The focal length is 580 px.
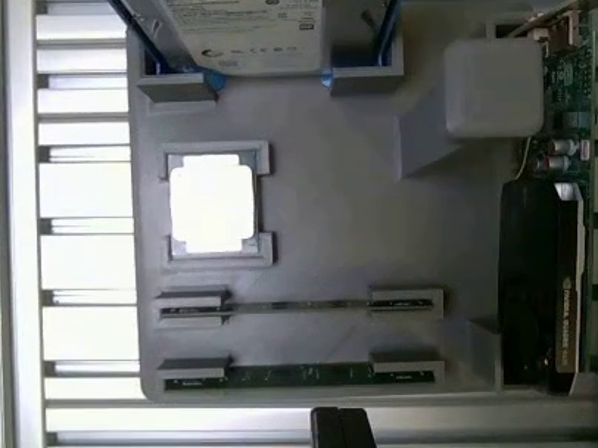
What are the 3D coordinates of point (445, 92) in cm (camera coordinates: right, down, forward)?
(4.4, -3.9, 17.6)

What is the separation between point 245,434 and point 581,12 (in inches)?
10.26

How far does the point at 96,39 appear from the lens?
322 mm

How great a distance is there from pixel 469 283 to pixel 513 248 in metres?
0.044

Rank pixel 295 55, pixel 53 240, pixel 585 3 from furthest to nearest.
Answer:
pixel 53 240 > pixel 295 55 > pixel 585 3

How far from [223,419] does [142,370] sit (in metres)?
0.052

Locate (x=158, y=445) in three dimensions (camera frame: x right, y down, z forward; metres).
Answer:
(-0.079, 0.124, 0.319)

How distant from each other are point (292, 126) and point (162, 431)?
183 mm

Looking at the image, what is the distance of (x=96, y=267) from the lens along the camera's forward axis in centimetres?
31.9

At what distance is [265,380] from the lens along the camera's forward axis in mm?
291

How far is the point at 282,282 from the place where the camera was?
309 millimetres

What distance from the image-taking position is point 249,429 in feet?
1.043

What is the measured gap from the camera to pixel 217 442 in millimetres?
318

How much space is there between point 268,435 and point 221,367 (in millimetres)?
59

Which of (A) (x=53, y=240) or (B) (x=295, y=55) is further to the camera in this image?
(A) (x=53, y=240)

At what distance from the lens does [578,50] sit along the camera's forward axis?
0.778ft

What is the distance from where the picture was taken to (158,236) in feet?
1.019

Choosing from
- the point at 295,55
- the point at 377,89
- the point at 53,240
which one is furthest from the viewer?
the point at 53,240

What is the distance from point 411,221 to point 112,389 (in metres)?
0.189

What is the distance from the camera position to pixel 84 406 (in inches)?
12.59

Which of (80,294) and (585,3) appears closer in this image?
(585,3)

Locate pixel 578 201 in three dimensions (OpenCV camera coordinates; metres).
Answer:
(0.112, -0.009, 0.233)

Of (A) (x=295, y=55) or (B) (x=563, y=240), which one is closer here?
(B) (x=563, y=240)
